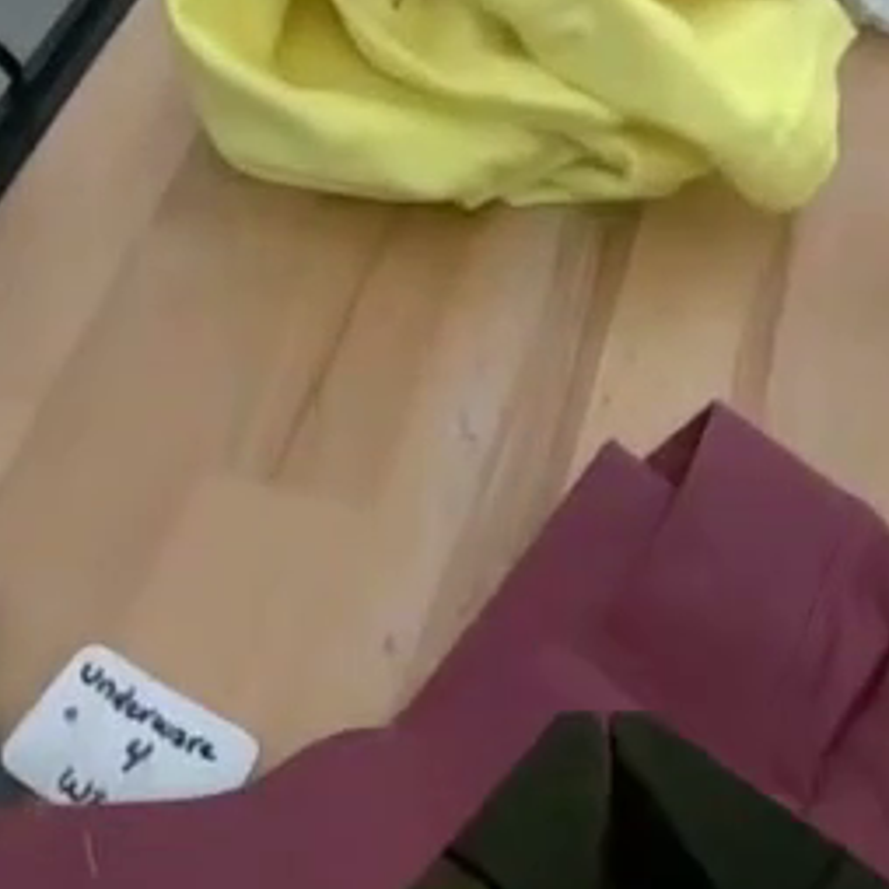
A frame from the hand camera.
At its longest, the handwritten white tag measures roughly 4.5 centimetres.
The distance between the lens and the handwritten white tag is 25.9 centimetres.
Width-wise, the handwritten white tag comes in at 3.0 centimetres.
The camera is separated from the maroon fabric by 26.4 centimetres.
distance from the handwritten white tag at pixel (138,733) to the maroon fabric at pixel (768,684) is roughly 14.6 centimetres
